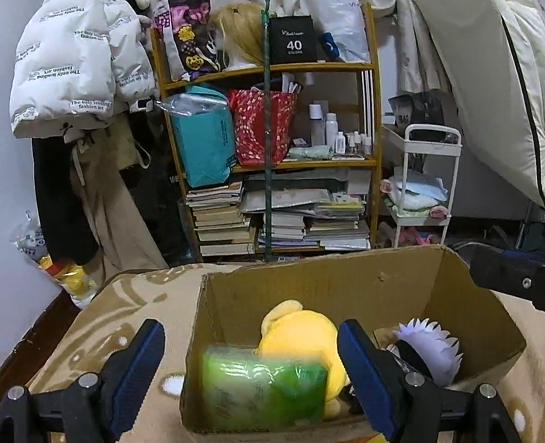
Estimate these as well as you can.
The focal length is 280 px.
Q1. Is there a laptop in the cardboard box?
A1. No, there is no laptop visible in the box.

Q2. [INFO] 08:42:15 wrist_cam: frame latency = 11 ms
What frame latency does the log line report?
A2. 11 ms

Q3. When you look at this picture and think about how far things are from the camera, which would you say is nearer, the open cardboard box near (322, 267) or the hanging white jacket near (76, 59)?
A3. open cardboard box

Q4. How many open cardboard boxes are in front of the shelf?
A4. There is one open cardboard box.

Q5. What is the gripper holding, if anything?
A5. Nothing.

